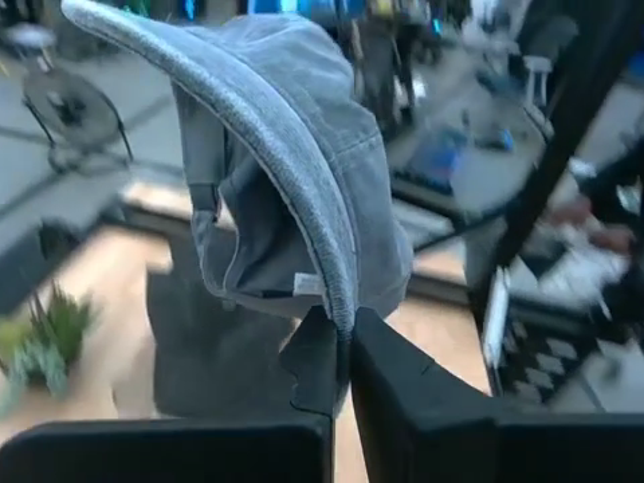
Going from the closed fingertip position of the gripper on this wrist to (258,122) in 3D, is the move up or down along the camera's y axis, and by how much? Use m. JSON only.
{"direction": "up", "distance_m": 0.044}

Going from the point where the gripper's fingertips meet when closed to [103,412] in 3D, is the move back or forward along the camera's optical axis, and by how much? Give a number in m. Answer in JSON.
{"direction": "forward", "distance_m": 0.405}

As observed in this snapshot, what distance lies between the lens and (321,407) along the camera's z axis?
0.060 metres

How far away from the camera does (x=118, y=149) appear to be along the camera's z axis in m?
2.862

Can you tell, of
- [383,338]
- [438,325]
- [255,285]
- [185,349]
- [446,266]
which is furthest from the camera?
[446,266]

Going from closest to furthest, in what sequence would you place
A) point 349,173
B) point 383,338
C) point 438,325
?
point 383,338, point 349,173, point 438,325

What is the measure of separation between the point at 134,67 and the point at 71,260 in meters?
4.430

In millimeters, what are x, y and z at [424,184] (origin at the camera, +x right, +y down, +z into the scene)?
(240, -135, 1048)

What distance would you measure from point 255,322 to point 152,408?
0.625ft

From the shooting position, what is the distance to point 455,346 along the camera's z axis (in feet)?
2.426

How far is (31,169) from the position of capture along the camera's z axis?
2.482m

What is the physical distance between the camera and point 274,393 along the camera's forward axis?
0.065 meters

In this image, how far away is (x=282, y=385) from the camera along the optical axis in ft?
0.219

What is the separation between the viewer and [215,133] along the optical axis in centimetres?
12.5

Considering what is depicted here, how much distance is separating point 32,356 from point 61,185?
7.618ft

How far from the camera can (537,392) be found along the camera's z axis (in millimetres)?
885

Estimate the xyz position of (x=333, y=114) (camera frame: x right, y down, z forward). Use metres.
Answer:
(0.003, -0.032, 0.112)

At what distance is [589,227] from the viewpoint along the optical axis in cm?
162.9

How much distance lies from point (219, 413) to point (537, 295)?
658 mm

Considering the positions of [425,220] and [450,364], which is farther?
[425,220]

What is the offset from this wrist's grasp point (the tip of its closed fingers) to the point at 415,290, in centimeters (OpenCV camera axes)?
(16.9, 7.1, 71.3)

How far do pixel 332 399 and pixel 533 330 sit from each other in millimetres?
857

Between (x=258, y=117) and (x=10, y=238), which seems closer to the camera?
(x=258, y=117)

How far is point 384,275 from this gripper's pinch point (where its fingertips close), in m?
0.020

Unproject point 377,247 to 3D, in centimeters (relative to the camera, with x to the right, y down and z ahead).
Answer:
(1.4, 0.2, 11.7)

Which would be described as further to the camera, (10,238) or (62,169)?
(62,169)

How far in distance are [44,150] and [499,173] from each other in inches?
107.90
